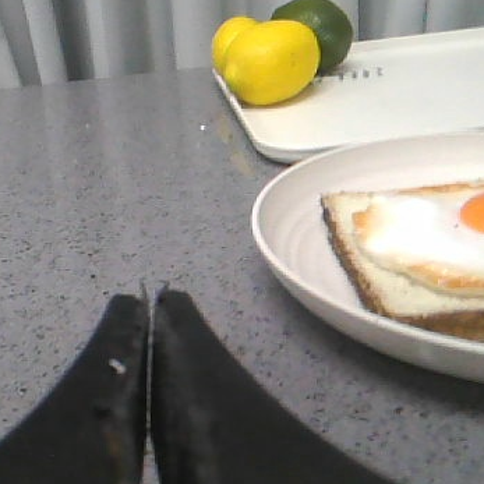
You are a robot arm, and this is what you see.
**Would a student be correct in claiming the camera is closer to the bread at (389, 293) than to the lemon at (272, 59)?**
Yes

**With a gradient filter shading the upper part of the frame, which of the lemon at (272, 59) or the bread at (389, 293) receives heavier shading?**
The lemon

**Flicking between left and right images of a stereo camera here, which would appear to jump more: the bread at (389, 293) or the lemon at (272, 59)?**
The bread

